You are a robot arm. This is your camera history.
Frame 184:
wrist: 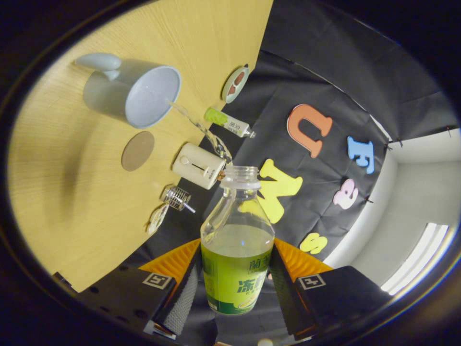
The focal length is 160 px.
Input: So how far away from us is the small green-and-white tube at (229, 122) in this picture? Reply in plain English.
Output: 52.5 cm, roughly.
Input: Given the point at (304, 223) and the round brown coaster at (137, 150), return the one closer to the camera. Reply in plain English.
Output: Closer: the round brown coaster at (137, 150)
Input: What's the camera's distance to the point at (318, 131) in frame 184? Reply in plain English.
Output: Its depth is about 80.4 cm.
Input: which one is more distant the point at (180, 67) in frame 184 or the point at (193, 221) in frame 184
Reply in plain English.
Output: I'd go with the point at (193, 221) in frame 184.
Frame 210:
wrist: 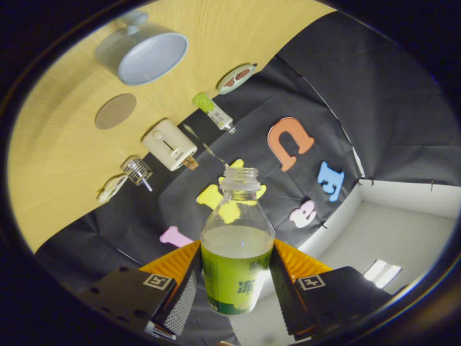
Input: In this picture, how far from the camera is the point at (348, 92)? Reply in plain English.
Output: Maybe 55.7 cm.
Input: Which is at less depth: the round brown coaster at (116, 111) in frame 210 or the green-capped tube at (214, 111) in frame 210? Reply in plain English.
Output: I'd say the round brown coaster.
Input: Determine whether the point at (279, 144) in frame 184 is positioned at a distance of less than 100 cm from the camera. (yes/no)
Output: Yes.
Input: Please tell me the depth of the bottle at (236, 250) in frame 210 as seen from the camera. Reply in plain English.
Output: 9.6 cm from the camera.
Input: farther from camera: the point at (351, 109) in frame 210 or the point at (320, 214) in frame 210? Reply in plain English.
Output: The point at (320, 214) in frame 210 is farther.
